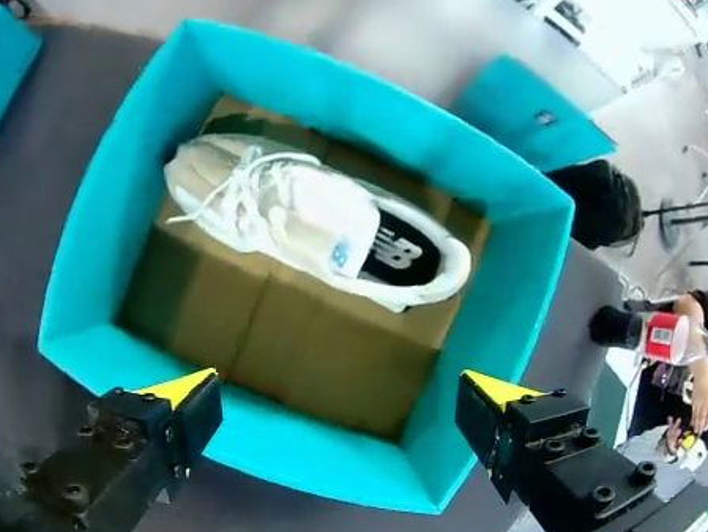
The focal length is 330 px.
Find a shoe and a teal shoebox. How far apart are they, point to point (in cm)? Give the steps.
Shoe: pixel (259, 194), depth ≈ 25.2 cm
Teal shoebox: pixel (210, 60), depth ≈ 26.1 cm
Offset in the image plane ≈ 15.2 cm
Depth offset = 26.1 − 25.2 = 0.9 cm
Total distance = √(offset in the image plane² + depth offset²) = √(15.2² + 0.9²) = 15.2 cm
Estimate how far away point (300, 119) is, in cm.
33.1
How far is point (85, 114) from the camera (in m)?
0.319
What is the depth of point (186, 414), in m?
0.081
